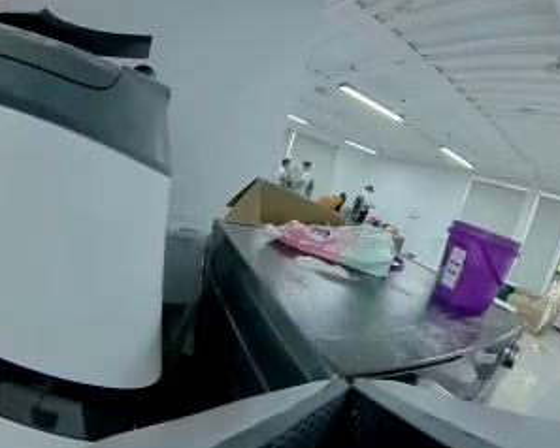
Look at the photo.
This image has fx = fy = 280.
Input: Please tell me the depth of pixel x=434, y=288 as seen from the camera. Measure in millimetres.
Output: 543 mm.
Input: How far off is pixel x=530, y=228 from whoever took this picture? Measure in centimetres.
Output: 355 cm.
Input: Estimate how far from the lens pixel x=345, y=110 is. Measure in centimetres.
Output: 415 cm.
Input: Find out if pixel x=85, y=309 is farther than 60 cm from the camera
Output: No.
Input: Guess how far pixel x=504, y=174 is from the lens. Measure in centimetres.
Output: 370 cm.
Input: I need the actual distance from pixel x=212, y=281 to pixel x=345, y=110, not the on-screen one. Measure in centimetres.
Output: 416 cm.
